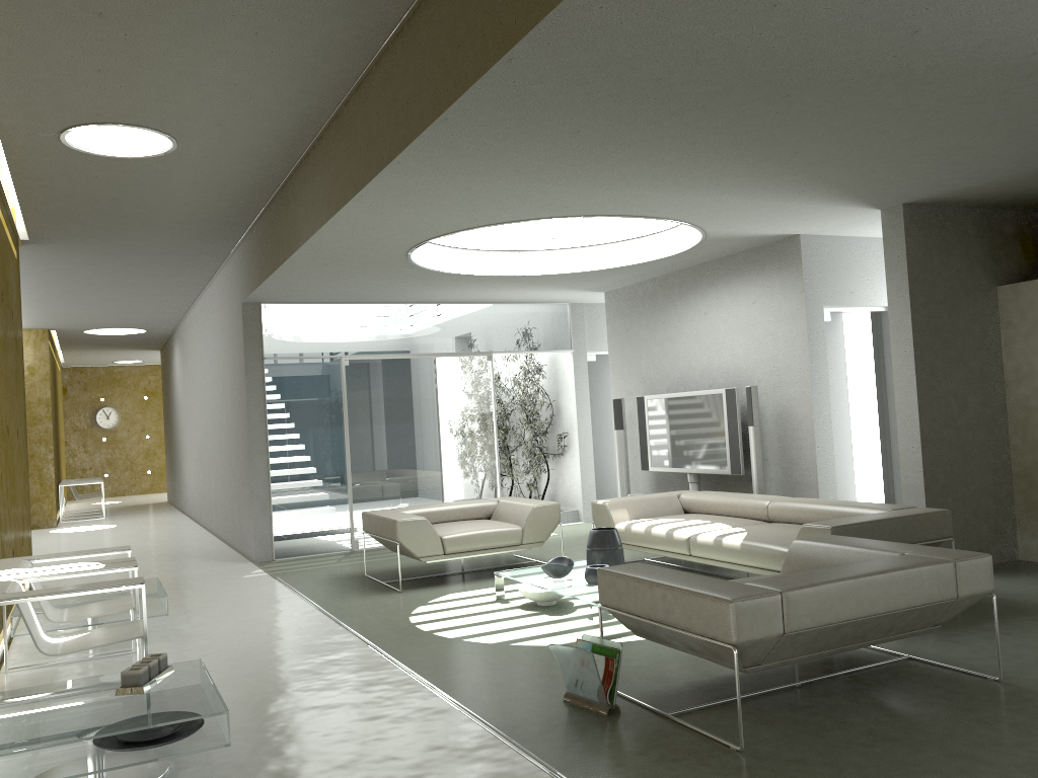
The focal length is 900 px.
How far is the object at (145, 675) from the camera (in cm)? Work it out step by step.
Edge pixels: (115, 692), (167, 658)
Physical size ≈ 25.9 cm
Size in the image = sqrt((167 - 115)^2 + (692 - 658)^2) = 62 px
Distance from the camera = focal length * physical size / size in the image = 900 * 25.9 / 62 = 376.0 cm
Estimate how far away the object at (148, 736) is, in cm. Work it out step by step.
Edge pixels: (96, 745), (203, 724)
Physical size ≈ 42.0 cm
Size in the image = sqrt((203 - 96)^2 + (745 - 724)^2) = 109 px
Distance from the camera = focal length * physical size / size in the image = 900 * 42.0 / 109 = 346.8 cm
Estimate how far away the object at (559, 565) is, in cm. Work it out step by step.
Edge pixels: (541, 567), (573, 567)
Physical size ≈ 22.2 cm
Size in the image = 573 - 541 = 32 px
Distance from the camera = focal length * physical size / size in the image = 900 * 22.2 / 32 = 624.4 cm
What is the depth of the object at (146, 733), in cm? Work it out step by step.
Edge pixels: (117, 739), (182, 727)
Physical size ≈ 25.0 cm
Size in the image = sqrt((182 - 117)^2 + (739 - 727)^2) = 66 px
Distance from the camera = focal length * physical size / size in the image = 900 * 25.0 / 66 = 340.9 cm
